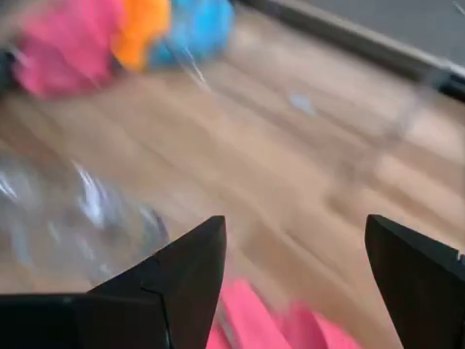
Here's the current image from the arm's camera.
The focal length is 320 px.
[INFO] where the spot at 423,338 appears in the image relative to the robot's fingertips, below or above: below
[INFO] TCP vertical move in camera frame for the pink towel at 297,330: down
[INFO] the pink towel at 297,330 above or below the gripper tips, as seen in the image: below
